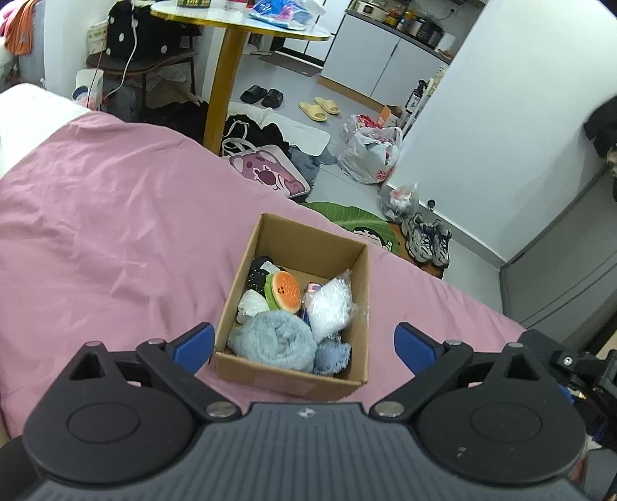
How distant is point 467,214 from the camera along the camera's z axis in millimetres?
1352

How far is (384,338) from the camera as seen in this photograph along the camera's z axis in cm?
41.3

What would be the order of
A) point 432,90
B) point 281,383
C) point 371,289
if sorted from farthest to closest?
1. point 432,90
2. point 371,289
3. point 281,383

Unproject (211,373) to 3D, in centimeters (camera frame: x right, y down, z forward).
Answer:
(-10.8, 13.5, 30.0)

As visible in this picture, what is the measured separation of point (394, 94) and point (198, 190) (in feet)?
7.168

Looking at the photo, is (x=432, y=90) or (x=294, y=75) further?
(x=294, y=75)

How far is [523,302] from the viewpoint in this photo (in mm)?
1153

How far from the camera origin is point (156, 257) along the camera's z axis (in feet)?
1.202

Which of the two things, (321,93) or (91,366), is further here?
(321,93)

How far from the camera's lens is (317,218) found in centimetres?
50.8

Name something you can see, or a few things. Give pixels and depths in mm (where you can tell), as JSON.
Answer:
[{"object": "pink bed", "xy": [96, 231], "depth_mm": 352}, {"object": "smaller blue cloth", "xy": [331, 356], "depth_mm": 307}, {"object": "rolled blue towel", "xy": [270, 340], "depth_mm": 288}, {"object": "burger plush", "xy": [285, 291], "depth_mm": 355}, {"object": "box", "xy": [246, 284]}]

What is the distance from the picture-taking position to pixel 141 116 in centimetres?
96.2

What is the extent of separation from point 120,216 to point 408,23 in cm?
262.8

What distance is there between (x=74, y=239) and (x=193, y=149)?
0.955ft

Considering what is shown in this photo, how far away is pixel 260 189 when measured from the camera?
0.510m

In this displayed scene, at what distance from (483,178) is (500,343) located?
1.036 meters

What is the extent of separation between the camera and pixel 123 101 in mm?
900

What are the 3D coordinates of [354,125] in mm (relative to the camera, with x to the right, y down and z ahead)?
(282, -745, 1493)
